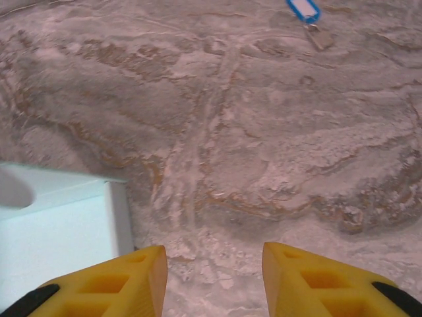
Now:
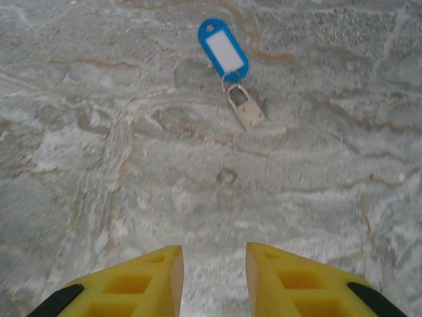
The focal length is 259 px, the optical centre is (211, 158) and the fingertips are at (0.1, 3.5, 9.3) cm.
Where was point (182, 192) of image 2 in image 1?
[274, 90]
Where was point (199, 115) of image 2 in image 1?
[286, 43]
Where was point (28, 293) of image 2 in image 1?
[157, 158]
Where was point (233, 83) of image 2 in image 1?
[310, 23]
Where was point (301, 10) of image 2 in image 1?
out of view
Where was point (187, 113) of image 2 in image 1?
[278, 42]
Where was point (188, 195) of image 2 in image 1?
[279, 93]
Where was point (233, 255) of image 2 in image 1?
[313, 134]
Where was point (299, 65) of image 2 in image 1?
[354, 14]
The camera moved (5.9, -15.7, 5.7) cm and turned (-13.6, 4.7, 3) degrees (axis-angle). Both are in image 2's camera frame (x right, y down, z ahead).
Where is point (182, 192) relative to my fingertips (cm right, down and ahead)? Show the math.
In image 1: (274, 90)
Lens distortion: small
With the camera's turn undone = (274, 90) rotated by (13.6, -4.7, -3) degrees = (251, 17)
Shift in y = 17 - 192 = -175 px
Pixels from centre = 17 - 158 = -141 px
Depth = (focal length * move down - pixels from centre * move ahead) / shift = (259 * (-15.7) - (-141) * 5.7) / (-175) = (-4066.3 - (-803.7)) / (-175) = -3262.6 / (-175) = 18.6 cm
Right of the camera = (x - centre x) * depth / focal length = (182 - 211) * 18.6 / 259 = -2.1 cm
Down from the camera = (y - centre y) * depth / focal length = (192 - 158) * 18.6 / 259 = 2.4 cm
Offset = (right, down, depth) - fingertips = (-2.1, 2.4, 18.6) - (0.1, 3.5, 9.3) = (-2.2, -1.1, 9.3) cm
Is that point where the fingertips would close? no
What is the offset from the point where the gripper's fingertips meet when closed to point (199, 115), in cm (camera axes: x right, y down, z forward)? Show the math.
In image 1: (286, 43)
Lens distortion: small
With the camera's turn undone = (286, 43) rotated by (13.6, -4.7, -3) degrees = (264, -41)
Shift in y = -41 - 115 = -156 px
Pixels from centre = -41 - 158 = -199 px
Depth = (focal length * move down - pixels from centre * move ahead) / shift = (259 * (-15.7) - (-199) * 5.7) / (-156) = (-4066.3 - (-1134.3)) / (-156) = -2932 / (-156) = 18.8 cm
Right of the camera = (x - centre x) * depth / focal length = (199 - 211) * 18.8 / 259 = -0.9 cm
Down from the camera = (y - centre y) * depth / focal length = (115 - 158) * 18.8 / 259 = -3.1 cm
Offset = (right, down, depth) - fingertips = (-0.9, -3.1, 18.8) - (0.1, 3.5, 9.3) = (-1.0, -6.6, 9.5) cm
Is that point where the fingertips would close? no
